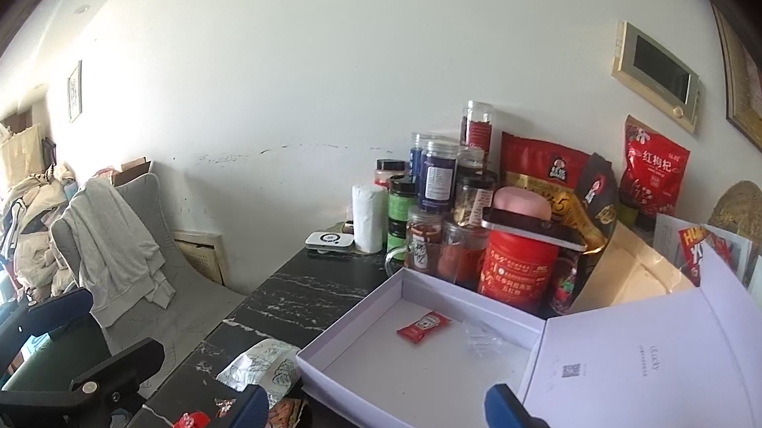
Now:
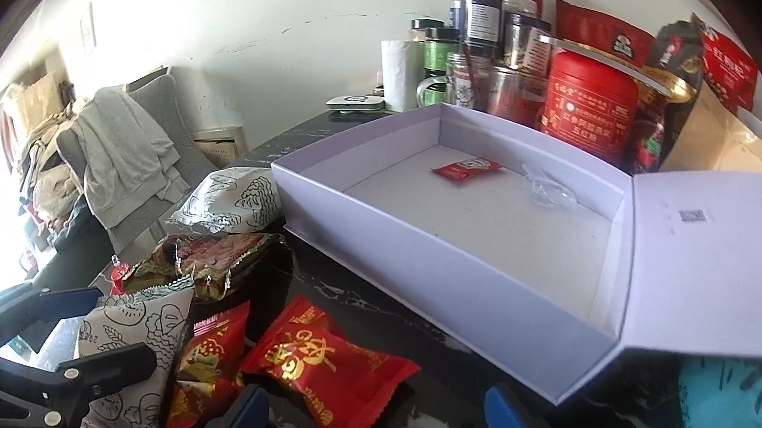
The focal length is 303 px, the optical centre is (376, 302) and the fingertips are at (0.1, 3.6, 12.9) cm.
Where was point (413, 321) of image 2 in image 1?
out of view
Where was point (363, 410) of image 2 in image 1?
out of view
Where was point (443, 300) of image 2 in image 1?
out of view
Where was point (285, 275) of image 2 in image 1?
[309, 426]
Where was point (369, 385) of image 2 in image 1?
out of view
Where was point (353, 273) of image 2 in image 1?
[355, 425]
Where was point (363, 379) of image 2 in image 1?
out of view
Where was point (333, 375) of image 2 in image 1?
out of view
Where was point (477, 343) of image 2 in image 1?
out of view
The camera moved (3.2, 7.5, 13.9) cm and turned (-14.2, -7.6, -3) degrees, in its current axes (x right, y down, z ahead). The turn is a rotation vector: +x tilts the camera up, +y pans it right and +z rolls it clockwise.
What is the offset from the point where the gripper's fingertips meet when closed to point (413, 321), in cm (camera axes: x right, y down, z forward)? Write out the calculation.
In image 1: out of view, so can't triangulate
Depth by eye ≈ 17.8 cm
Right of the camera = (x - centre x) × depth / focal length = (413 - 376) × 17.8 / 303 = 2.2 cm
Down from the camera = (y - centre y) × depth / focal length = (321 - 302) × 17.8 / 303 = 1.1 cm
Offset = (right, down, depth) - fingertips = (2.2, 1.1, 17.8) - (0.1, 3.6, 12.9) = (2.1, -2.5, 4.9) cm
Would closing now pinch that exact spot? no
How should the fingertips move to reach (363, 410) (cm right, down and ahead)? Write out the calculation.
In image 1: out of view, so can't triangulate
Depth by eye ≈ 12.9 cm
Right of the camera ≈ -0.6 cm
Down from the camera ≈ 4.8 cm
Offset = (right, down, depth) - fingertips = (-0.6, 4.8, 12.9) - (0.1, 3.6, 12.9) = (-0.7, 1.2, 0.0) cm
Would closing now pinch that exact spot? maybe
